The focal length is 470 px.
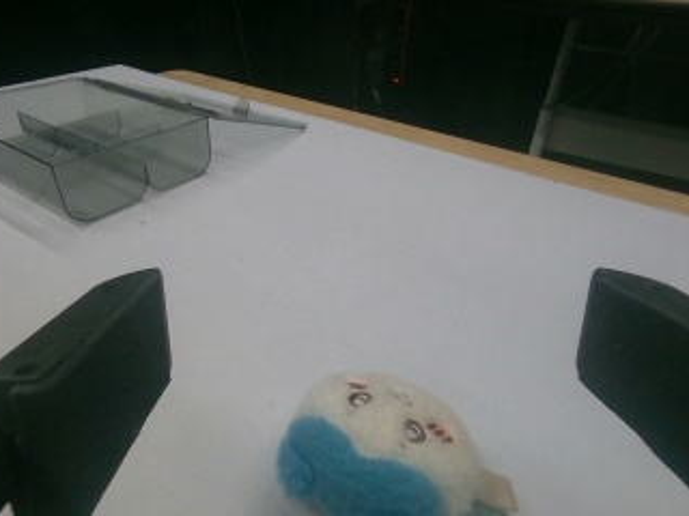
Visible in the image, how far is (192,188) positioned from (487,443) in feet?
0.890

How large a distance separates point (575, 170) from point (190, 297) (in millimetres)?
375

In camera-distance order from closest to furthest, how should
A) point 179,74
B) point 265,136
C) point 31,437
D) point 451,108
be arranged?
1. point 31,437
2. point 265,136
3. point 179,74
4. point 451,108

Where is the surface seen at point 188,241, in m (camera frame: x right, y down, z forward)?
(-0.099, -0.010, 0.290)

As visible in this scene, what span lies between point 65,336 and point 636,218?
15.45 inches

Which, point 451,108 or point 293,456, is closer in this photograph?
point 293,456

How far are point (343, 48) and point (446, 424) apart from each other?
1.856m

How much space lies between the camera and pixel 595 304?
0.295 feet

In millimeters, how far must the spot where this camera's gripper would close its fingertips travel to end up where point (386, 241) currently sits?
195

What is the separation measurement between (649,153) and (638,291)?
1759 millimetres

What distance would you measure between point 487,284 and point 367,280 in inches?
2.74

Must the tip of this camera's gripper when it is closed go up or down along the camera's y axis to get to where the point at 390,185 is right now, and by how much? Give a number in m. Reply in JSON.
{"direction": "up", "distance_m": 0.064}

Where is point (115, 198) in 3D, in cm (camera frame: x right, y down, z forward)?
(-15.6, -4.0, 31.0)

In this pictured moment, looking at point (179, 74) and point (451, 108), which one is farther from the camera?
point (451, 108)

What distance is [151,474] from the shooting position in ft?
0.536

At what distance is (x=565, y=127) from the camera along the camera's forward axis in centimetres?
163.0

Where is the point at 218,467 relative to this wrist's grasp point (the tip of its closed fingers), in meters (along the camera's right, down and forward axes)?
(-0.049, 0.070, 0.055)

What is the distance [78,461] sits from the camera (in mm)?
61

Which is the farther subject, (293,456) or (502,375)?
(502,375)

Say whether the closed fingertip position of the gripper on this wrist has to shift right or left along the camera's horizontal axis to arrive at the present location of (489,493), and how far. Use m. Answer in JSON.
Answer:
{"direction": "right", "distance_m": 0.047}

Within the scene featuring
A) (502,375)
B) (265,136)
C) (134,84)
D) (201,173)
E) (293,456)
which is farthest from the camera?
(134,84)

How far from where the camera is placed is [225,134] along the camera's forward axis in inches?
17.80

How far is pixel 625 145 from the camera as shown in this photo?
5.135 ft

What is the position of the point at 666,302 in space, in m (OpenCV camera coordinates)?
(0.053, 0.007, 0.079)

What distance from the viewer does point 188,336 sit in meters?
0.222

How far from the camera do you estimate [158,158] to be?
1.071ft

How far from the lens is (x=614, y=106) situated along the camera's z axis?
1.609 meters
